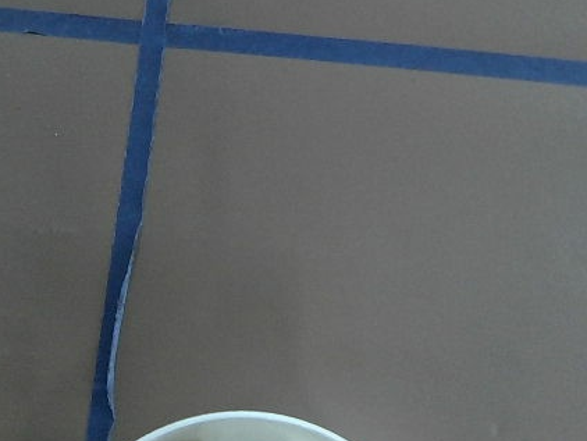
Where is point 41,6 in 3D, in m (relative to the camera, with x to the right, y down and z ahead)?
(-0.101, -0.086, 0.256)

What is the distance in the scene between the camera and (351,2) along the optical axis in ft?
0.855

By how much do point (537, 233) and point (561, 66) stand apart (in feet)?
0.218

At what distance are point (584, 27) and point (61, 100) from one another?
20.6 centimetres

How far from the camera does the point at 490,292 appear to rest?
0.244m

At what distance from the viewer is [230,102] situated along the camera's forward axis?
0.252m

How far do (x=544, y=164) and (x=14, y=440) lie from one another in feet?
0.730

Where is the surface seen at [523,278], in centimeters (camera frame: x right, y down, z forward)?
(8.5, 2.2, 24.5)

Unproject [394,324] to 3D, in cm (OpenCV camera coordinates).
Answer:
(3.7, 3.9, 24.1)

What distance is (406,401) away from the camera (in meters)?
0.236

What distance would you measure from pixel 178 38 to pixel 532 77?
5.44 inches

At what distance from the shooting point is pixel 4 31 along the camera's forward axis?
25.4 cm

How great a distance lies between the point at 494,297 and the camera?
0.244m

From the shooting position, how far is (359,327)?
9.45 inches

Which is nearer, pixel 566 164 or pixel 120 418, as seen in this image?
pixel 120 418

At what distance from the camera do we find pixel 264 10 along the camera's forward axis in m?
0.259

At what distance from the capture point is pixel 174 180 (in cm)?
24.6

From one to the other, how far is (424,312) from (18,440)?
0.513 feet

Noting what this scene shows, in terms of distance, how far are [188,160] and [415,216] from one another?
0.089 metres
